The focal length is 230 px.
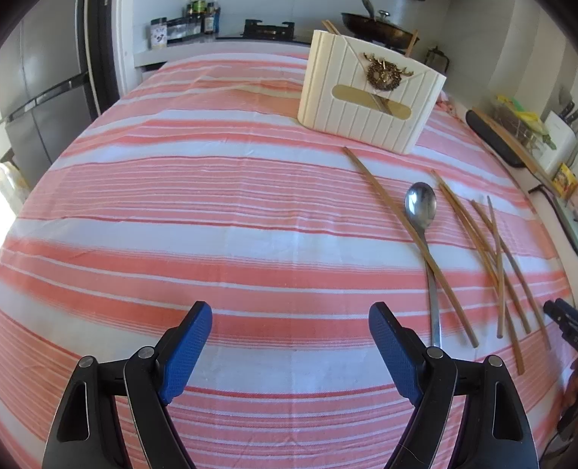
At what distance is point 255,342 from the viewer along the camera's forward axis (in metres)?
0.115

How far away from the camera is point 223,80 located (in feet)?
1.164

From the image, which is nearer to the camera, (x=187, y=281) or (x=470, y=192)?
(x=187, y=281)

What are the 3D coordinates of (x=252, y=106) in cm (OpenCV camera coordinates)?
(-5.0, -17.5, 28.1)

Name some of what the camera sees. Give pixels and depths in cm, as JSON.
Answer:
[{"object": "white ribbed utensil holder", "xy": [370, 102], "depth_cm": 22.0}, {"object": "metal spoon", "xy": [421, 209], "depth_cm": 18.2}]

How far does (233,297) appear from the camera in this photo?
0.129 metres

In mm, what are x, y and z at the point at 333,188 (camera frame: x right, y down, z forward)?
(39, -40, 199)

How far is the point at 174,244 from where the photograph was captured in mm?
143

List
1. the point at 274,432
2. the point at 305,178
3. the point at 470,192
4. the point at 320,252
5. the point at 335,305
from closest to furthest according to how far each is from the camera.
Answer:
the point at 274,432 → the point at 335,305 → the point at 320,252 → the point at 305,178 → the point at 470,192

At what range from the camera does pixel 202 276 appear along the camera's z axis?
0.438 ft

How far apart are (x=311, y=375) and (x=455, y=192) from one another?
27.1cm

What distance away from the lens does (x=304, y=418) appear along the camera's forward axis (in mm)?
91

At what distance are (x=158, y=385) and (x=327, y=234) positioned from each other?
5.54 inches

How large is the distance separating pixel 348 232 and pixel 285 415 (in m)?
0.129

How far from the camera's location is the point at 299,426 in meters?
0.088

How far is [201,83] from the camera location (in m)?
0.339

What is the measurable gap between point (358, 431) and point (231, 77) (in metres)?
0.517

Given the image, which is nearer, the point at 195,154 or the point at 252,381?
the point at 252,381
